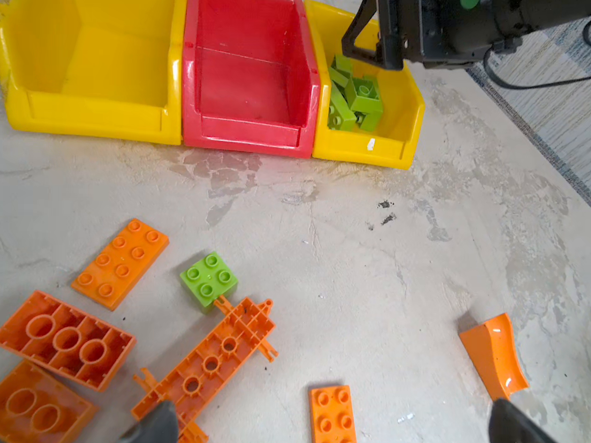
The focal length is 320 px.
Q1. If a report wrongly lists one of the red bin at pixel 251,73 or the orange brick at pixel 115,270 as the larger, which one does it list?
A1. the orange brick

Q2. At the same range, which of the orange brick at pixel 115,270 or the red bin at pixel 251,73 would return more points to a depth camera?
A2. the red bin

